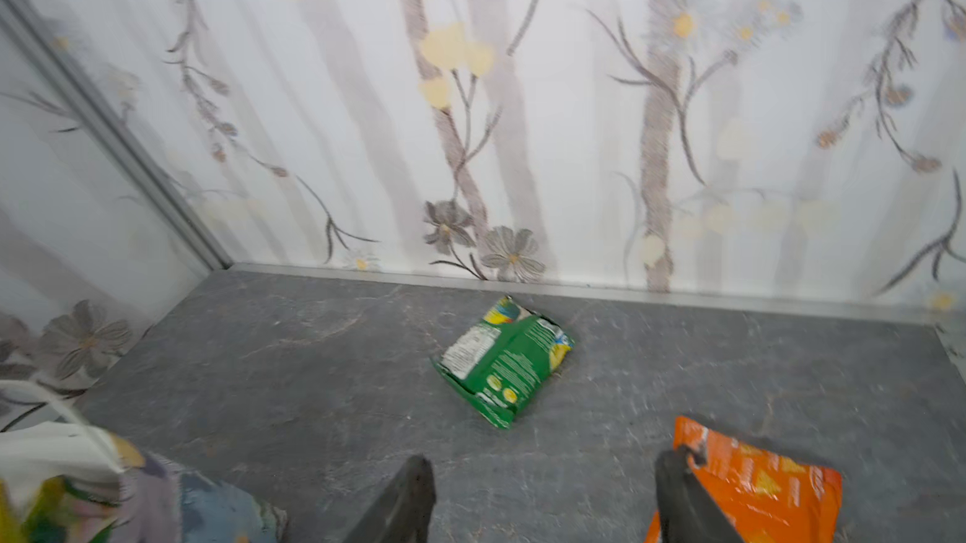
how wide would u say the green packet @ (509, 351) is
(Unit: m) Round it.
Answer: 0.13 m
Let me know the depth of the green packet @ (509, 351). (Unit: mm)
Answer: 499 mm
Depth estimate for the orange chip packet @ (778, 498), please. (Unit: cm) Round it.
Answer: 35 cm
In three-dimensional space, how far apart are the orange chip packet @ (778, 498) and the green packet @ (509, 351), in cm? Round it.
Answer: 29 cm
